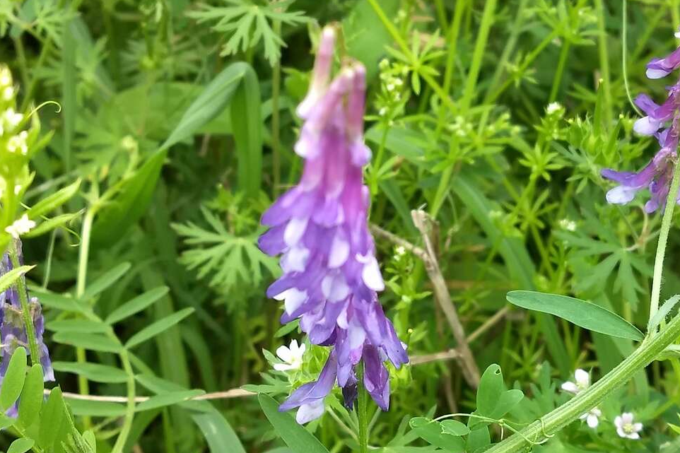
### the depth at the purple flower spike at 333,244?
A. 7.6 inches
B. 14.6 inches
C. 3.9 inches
A

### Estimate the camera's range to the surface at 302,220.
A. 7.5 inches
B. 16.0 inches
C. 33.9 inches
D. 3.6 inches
A

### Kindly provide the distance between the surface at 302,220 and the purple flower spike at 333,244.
0.2 inches

